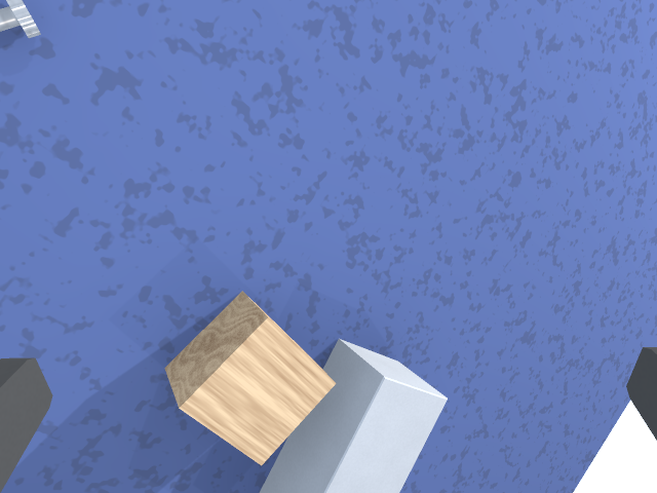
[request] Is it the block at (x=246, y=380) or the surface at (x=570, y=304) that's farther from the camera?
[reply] the surface at (x=570, y=304)
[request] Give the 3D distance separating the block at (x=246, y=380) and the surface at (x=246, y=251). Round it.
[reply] approx. 4 centimeters
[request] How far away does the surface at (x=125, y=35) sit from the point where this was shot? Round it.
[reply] approx. 11 centimeters
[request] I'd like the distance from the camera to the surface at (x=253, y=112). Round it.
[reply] approx. 13 centimeters
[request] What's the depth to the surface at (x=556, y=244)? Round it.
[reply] approx. 22 centimeters
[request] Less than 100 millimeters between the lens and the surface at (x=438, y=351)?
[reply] no
